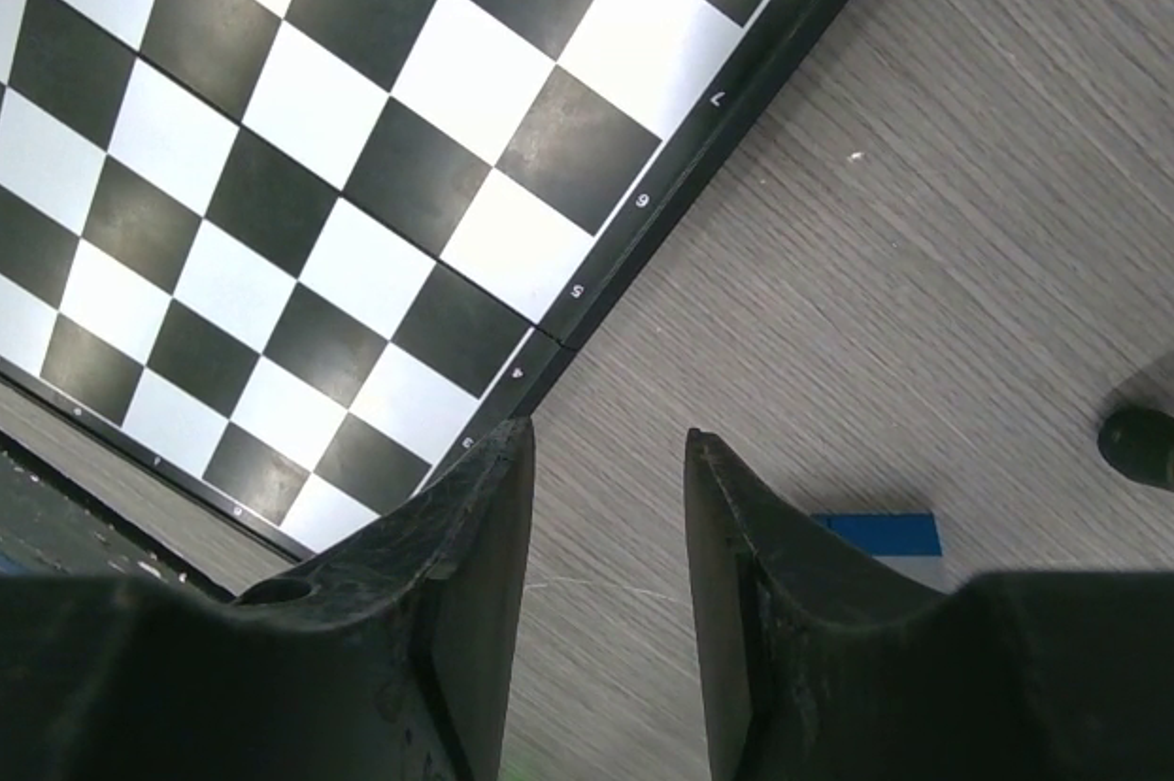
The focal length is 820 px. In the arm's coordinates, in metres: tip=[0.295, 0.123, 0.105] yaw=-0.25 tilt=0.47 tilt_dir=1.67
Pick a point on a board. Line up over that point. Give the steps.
Board: at (267, 157)
Where the gripper would land: (667, 273)
Error right in the picture ≈ -0.109 m
Error up in the picture ≈ 0.033 m
Picture right, in the arm's axes = (cos(yaw), sin(yaw)) = (cos(-0.25), sin(-0.25)) = (0.969, -0.247)
Picture up, in the arm's axes = (-sin(yaw), cos(yaw)) = (0.247, 0.969)
Move = error right × picture right + error up × picture up = -0.109 × (0.969, -0.247) + 0.033 × (0.247, 0.969) = (-0.097, 0.059) m
Target = tip + move = (0.295, 0.123) + (-0.097, 0.059) = (0.198, 0.182) m
Length of the move = √((-0.097)² + 0.059²) = 0.114 m
Already lined up (within 0.02 m)? 0.114 ≥ 0.02, so no
